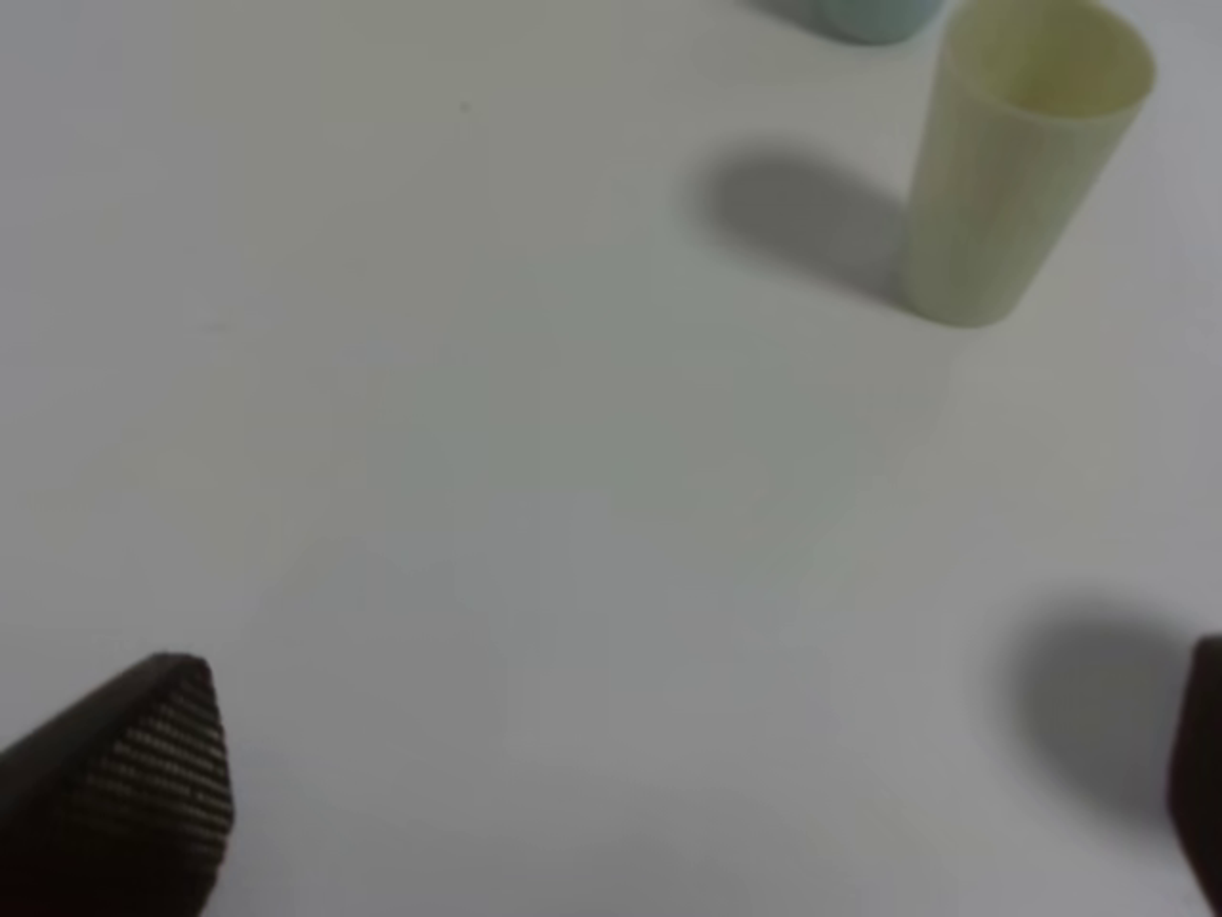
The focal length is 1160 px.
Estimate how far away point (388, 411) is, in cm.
36.8
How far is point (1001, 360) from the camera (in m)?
0.393
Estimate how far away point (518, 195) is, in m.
0.441
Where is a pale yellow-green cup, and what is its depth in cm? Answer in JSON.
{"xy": [1012, 161], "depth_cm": 33.4}
